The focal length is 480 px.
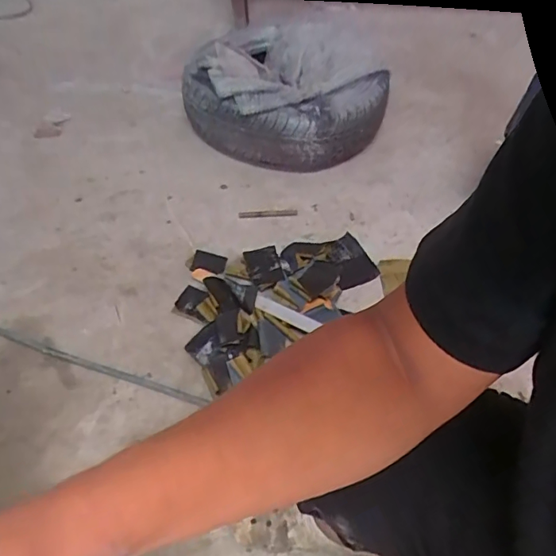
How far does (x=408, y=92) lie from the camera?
150.9cm

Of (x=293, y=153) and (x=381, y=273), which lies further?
(x=293, y=153)

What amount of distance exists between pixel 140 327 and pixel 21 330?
221 mm

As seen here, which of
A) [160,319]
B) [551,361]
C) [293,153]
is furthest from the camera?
[293,153]

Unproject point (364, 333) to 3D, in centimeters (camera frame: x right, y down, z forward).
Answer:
(5.2, 3.3, 28.8)

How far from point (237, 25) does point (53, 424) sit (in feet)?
5.844

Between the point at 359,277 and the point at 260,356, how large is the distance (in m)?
0.289

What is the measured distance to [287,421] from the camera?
0.814ft

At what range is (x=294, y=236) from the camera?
44.76 inches

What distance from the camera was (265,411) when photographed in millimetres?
244

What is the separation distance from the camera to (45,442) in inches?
31.20

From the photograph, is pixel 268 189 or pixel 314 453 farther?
pixel 268 189

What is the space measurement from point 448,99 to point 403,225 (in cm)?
67.5

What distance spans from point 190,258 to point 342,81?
2.057ft

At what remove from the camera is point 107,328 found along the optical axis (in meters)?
0.962

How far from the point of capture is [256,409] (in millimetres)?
243

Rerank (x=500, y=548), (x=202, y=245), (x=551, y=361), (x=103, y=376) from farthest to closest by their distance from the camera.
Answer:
1. (x=202, y=245)
2. (x=103, y=376)
3. (x=500, y=548)
4. (x=551, y=361)

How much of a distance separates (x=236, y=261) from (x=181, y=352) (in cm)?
25.4

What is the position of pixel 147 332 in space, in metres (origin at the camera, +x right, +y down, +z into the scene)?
(-0.260, 0.108, 0.958)

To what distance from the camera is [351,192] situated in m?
1.256

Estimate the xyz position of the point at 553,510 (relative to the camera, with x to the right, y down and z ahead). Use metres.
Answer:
(0.148, 0.125, 0.259)

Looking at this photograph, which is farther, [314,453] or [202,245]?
[202,245]

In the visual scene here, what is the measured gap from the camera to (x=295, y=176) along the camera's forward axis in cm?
129.1
